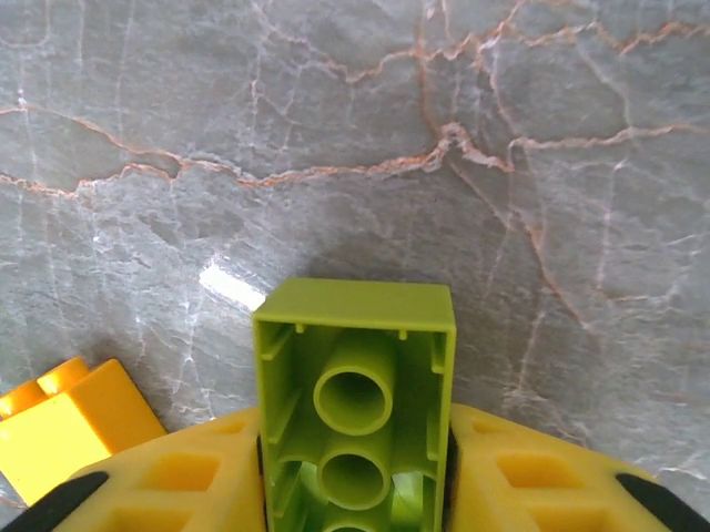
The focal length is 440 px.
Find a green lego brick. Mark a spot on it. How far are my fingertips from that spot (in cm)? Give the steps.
Where the fingertips would meet: pixel (361, 425), depth ≈ 9.3 cm
Green lego brick: pixel (356, 354), depth ≈ 7.3 cm
Forward = object depth − fingertip depth = 7.3 − 9.3 = -2.0 cm
Right of the fingertips ≈ -0.1 cm
Down from the fingertips ≈ -2.0 cm
Total distance = √(forward² + right² + down²) = √((-2.0)² + (-0.1)² + (-2.0)²) = 2.8 cm
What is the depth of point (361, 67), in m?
0.08
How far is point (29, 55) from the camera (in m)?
0.09
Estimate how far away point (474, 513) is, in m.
0.07
